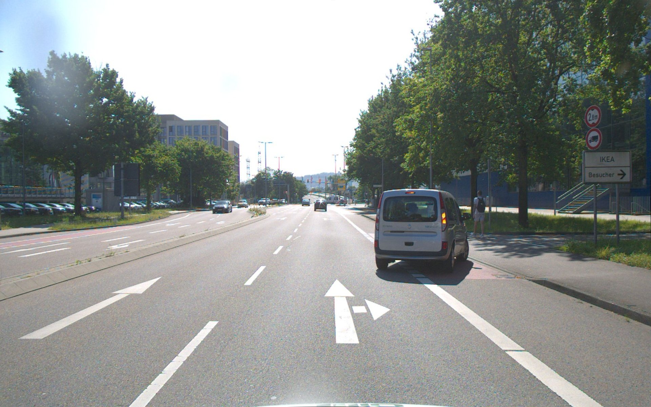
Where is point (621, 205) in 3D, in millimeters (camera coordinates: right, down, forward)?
(23980, 398, 45118)

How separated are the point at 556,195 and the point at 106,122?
44.6 metres

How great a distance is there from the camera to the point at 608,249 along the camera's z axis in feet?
43.8

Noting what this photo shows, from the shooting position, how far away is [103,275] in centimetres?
1087

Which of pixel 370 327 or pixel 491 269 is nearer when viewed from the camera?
pixel 370 327

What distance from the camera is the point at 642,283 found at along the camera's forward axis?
9.50 meters

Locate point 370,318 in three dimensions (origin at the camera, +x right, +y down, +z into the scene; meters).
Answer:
(0.52, 1.49, 7.21)

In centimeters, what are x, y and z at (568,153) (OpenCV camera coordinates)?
(1246, -234, 2876)

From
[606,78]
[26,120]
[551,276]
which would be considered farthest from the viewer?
[26,120]

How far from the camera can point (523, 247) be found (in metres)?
16.8

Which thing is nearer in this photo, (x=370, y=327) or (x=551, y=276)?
(x=370, y=327)

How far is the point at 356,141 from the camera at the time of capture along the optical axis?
7737 cm

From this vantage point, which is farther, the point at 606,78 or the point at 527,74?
the point at 527,74

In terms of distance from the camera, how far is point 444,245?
11419mm

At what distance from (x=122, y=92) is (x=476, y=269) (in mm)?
43084

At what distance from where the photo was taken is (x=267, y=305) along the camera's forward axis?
811 cm

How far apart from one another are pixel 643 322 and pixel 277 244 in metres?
13.8

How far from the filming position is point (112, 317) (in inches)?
279

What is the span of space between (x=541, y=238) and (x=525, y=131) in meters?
10.6

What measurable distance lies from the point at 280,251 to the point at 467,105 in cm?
1928

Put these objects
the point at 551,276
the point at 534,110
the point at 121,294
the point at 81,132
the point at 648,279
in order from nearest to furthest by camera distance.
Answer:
1. the point at 121,294
2. the point at 648,279
3. the point at 551,276
4. the point at 534,110
5. the point at 81,132

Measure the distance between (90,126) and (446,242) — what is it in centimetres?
4105

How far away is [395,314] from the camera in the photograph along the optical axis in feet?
24.6
